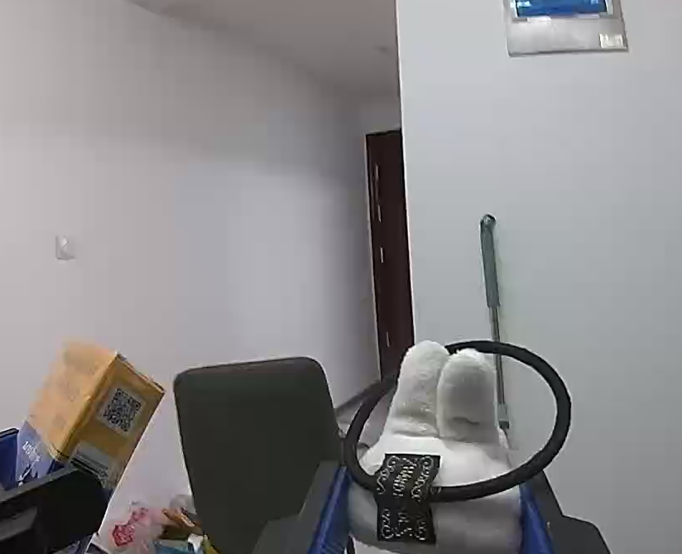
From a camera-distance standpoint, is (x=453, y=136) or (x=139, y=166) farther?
(x=139, y=166)

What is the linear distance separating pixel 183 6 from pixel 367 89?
2.063m

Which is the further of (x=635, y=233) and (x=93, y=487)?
(x=635, y=233)

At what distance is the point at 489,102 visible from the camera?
1292 mm

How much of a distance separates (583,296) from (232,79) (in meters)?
2.308

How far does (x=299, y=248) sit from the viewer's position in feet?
10.995

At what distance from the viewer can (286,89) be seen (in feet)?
10.675

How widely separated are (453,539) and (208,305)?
2538 millimetres

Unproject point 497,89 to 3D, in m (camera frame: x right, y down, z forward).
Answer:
(0.406, -0.522, 1.280)

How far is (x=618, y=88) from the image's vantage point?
1.128 m

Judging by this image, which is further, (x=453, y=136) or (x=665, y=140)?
(x=453, y=136)

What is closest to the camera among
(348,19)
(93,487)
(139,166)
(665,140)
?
(93,487)

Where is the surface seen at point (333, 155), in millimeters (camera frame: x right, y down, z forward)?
(-77, -932, 3835)

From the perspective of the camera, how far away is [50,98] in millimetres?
1668

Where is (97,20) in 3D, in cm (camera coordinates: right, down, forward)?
(-109.0, -113.0, 183.0)

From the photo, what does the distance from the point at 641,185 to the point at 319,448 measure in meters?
1.027

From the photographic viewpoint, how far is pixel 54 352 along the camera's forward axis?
1.678 meters

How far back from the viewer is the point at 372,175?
4320mm

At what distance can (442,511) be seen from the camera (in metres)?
0.097

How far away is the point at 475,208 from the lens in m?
1.325

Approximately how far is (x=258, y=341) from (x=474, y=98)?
1.971 m

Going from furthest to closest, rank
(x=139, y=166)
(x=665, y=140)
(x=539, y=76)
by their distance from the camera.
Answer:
1. (x=139, y=166)
2. (x=539, y=76)
3. (x=665, y=140)

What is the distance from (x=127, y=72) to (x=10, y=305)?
1129 millimetres
